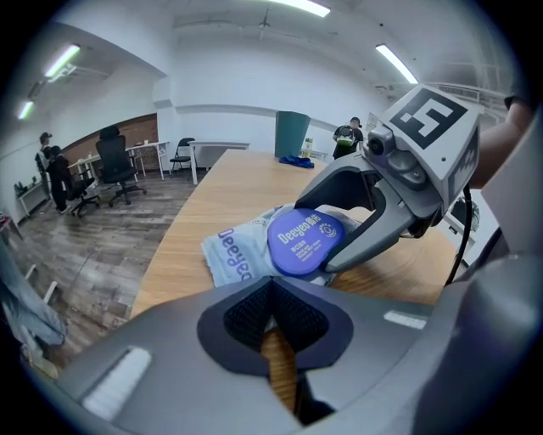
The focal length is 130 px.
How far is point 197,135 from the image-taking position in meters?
2.338

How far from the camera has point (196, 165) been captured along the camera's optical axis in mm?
2666

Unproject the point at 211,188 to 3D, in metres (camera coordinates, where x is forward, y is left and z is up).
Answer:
(0.269, 0.134, 0.057)

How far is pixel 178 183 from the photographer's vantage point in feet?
6.814

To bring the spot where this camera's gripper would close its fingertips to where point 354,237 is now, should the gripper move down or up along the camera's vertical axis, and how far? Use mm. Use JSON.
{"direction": "up", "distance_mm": 33}

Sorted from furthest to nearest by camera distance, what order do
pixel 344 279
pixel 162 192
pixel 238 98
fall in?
pixel 238 98 → pixel 162 192 → pixel 344 279

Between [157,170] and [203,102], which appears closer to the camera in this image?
[203,102]

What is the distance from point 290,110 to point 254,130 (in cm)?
92.1

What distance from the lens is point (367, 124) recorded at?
272.8 cm

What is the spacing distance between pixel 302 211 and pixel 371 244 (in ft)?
0.288

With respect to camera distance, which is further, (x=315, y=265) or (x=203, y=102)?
(x=203, y=102)

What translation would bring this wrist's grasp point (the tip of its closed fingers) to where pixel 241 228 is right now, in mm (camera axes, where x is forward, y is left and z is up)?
(15, 38, 39)

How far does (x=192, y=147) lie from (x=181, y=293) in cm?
233.8

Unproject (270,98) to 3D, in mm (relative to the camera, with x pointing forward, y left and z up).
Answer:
(2162, 20, 2419)

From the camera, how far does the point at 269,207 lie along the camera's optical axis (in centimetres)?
23.3

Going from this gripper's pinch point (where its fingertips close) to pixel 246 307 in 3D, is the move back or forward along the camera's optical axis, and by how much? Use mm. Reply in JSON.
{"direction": "back", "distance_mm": 38}

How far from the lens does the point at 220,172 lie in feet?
1.208

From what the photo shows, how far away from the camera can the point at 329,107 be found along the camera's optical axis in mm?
2393

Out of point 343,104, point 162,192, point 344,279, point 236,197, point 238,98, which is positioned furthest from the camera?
point 343,104

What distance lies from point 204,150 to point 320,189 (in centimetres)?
321.1

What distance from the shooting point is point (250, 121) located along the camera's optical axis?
95.62 inches

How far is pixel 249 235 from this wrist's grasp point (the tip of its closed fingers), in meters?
0.044

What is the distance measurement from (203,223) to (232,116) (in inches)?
120.91

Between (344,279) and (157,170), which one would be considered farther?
(157,170)

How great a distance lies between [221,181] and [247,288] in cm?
28.8

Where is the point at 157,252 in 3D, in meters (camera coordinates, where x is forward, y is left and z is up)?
(0.112, 0.128, -0.044)

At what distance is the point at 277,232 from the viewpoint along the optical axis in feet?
0.409
